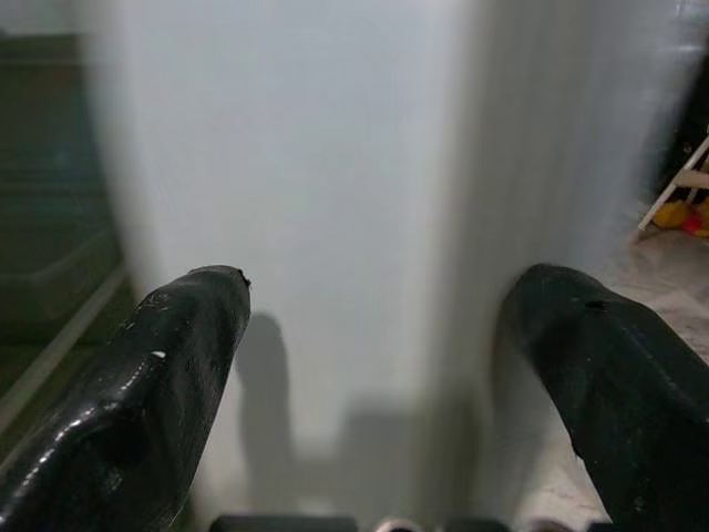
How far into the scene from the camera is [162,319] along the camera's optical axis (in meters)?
0.070

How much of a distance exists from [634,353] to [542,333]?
0.074ft

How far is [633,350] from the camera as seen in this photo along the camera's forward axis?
0.068m

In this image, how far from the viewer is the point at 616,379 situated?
2.77 inches

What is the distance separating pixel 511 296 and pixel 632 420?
0.140 feet

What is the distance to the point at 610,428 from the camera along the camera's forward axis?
7.1cm

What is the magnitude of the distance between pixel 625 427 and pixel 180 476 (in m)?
0.067

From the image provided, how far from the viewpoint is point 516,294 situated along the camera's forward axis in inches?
4.06

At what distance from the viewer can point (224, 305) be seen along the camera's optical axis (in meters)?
0.088

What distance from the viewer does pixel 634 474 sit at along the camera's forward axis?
6.7 cm

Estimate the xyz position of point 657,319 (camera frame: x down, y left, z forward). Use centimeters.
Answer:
(0.9, -4.9, 7.3)

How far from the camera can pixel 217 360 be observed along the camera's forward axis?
0.081 m

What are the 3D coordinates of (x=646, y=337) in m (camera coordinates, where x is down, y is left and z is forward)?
(0.011, -0.044, 0.068)
